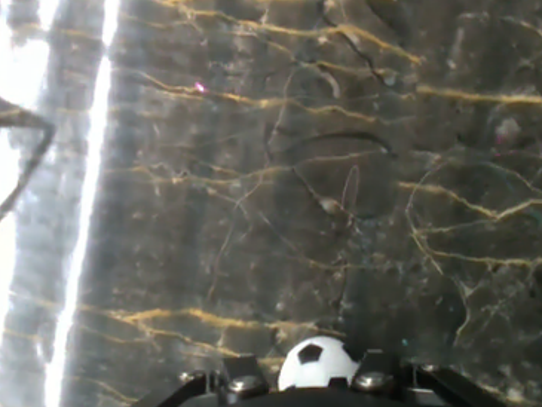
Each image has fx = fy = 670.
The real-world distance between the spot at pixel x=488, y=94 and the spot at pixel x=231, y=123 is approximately 4 inches.
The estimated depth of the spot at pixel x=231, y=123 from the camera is 12 inches.
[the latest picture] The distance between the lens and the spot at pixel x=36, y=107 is 13 inches.
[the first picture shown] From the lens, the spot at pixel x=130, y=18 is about 12 inches away.
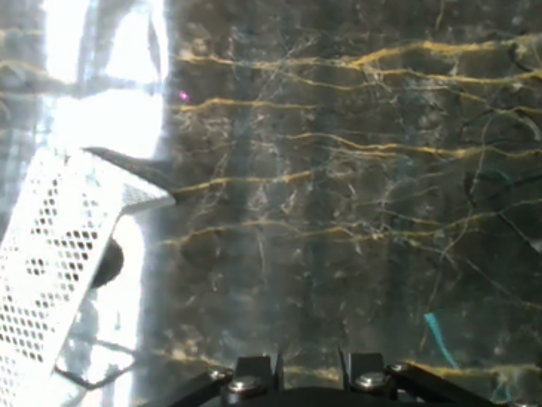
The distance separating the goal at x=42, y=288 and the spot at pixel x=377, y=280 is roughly 6 inches.
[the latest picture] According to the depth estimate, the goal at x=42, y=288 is 12 inches from the camera.
